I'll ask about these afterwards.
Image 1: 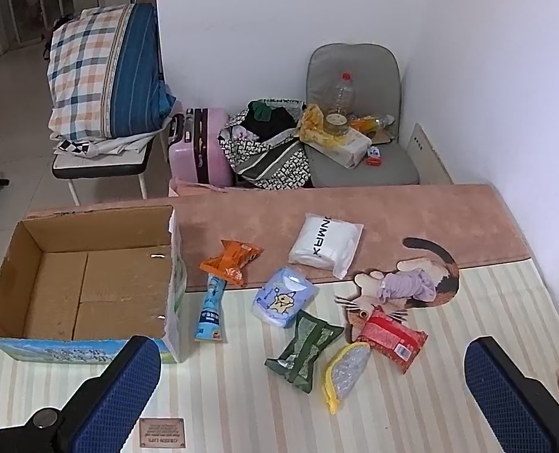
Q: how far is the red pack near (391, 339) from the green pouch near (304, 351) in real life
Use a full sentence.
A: The Euclidean distance from the green pouch near (304, 351) to the red pack near (391, 339) measures 15.0 cm.
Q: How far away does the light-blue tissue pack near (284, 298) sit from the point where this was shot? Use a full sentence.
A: The light-blue tissue pack near (284, 298) is at a depth of 60.9 cm.
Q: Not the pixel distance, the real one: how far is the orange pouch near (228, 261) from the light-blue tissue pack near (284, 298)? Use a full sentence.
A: A straight line from the orange pouch near (228, 261) to the light-blue tissue pack near (284, 298) would be 12.3 cm long.
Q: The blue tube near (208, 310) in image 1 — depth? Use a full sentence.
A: The blue tube near (208, 310) in image 1 has a depth from the camera of 59.2 cm.
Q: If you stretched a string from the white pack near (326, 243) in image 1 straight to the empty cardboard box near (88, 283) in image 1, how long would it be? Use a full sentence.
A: The distance from the white pack near (326, 243) in image 1 to the empty cardboard box near (88, 283) in image 1 is 45.4 cm.
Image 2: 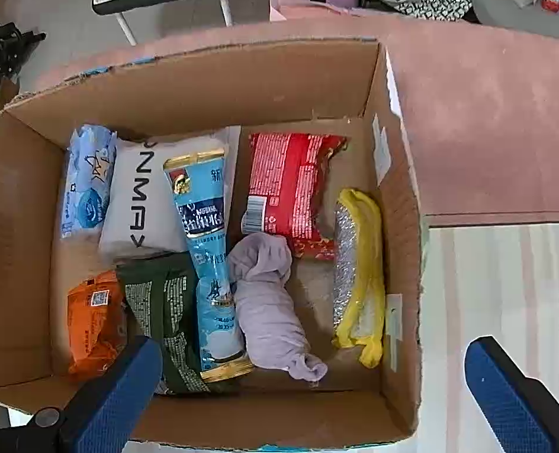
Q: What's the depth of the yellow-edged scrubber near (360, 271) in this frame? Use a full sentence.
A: The camera is separated from the yellow-edged scrubber near (360, 271) by 24.1 cm.
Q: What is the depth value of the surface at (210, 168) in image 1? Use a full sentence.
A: The depth of the surface at (210, 168) in image 1 is 132.5 cm.
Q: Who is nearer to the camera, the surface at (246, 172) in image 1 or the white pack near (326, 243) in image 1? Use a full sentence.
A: Out of the surface at (246, 172) in image 1 and the white pack near (326, 243) in image 1, closest to the camera is the white pack near (326, 243) in image 1.
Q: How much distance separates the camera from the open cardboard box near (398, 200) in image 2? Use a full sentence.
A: The camera is separated from the open cardboard box near (398, 200) in image 2 by 22.0 cm.
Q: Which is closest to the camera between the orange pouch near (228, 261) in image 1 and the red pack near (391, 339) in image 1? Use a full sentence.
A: Comparing the orange pouch near (228, 261) in image 1 with the red pack near (391, 339) in image 1, the nearer to the camera is the red pack.
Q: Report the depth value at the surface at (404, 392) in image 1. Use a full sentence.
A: The depth of the surface at (404, 392) in image 1 is 51.2 cm.
